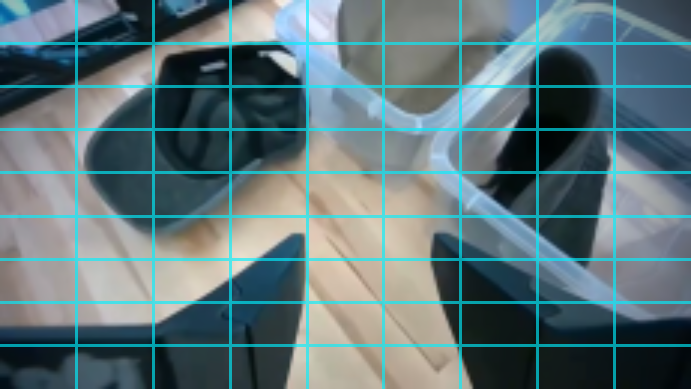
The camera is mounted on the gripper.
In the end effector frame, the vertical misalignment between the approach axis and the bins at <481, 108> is 0.9 inches up.
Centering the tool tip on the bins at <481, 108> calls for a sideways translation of 3.7 inches right.
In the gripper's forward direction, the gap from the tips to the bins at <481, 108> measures 7.1 inches.
